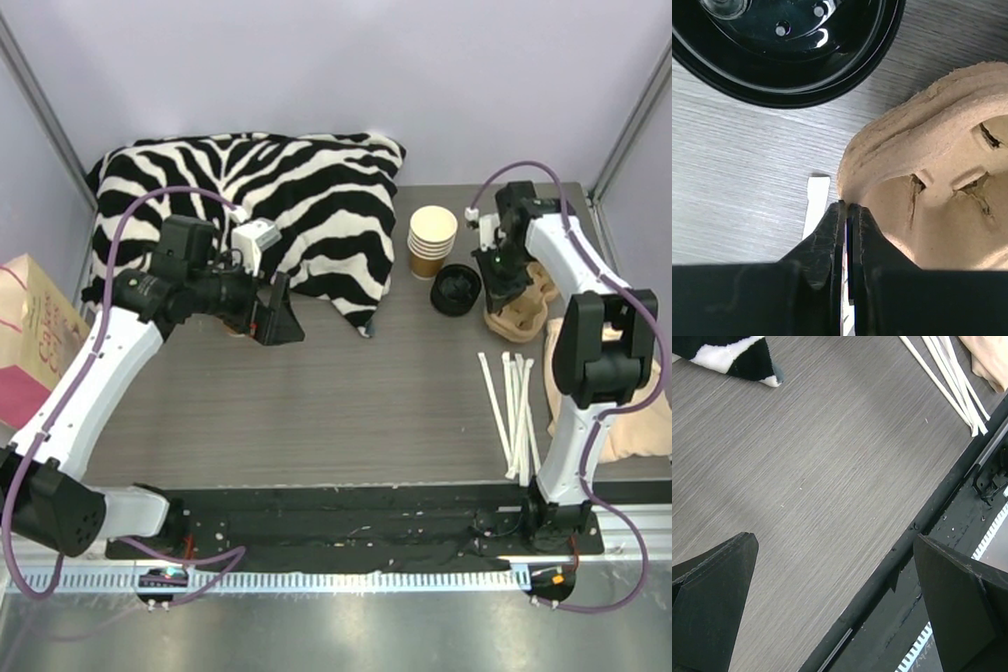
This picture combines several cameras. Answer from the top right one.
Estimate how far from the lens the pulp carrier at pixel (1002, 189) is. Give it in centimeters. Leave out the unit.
17.0
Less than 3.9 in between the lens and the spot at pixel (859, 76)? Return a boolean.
false
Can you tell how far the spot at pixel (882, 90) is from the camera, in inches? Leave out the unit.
7.7
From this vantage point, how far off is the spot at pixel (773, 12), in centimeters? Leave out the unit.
13.1
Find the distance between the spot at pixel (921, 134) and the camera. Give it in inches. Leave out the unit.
5.1
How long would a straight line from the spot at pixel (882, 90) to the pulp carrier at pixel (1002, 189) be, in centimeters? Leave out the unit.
8.2
